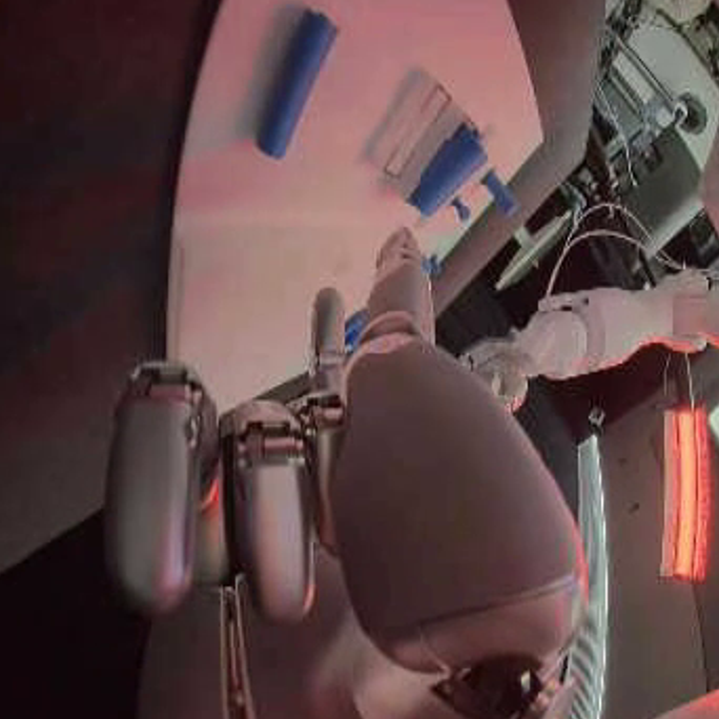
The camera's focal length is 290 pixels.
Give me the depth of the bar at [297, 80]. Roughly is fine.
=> Approximately 8 cm
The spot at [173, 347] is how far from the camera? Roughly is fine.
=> Approximately 17 cm
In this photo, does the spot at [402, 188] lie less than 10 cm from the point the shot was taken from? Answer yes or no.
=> No
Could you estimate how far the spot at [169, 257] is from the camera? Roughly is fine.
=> Approximately 13 cm
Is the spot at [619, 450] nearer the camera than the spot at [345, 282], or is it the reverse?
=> The spot at [345, 282]
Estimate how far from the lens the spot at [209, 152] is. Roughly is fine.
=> Approximately 10 cm
